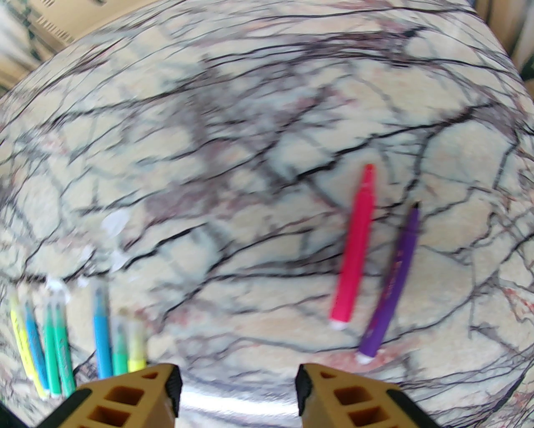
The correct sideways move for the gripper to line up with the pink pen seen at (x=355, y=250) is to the right.
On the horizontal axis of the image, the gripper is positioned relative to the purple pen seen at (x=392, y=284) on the left.
